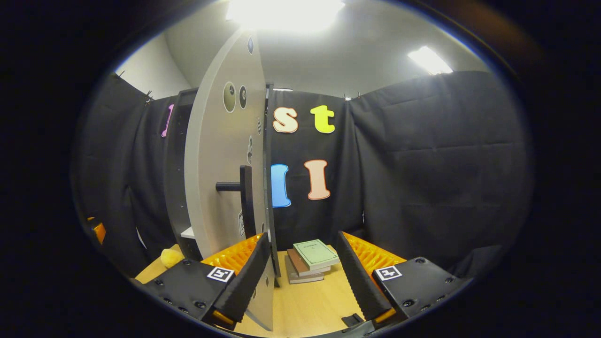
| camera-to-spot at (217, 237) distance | 0.124 m |
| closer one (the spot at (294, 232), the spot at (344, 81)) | The spot at (294, 232) |
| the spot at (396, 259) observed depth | 0.077 m |
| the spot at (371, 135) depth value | 0.895 m |
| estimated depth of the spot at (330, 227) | 0.925 m |
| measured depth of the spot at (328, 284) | 0.461 m |
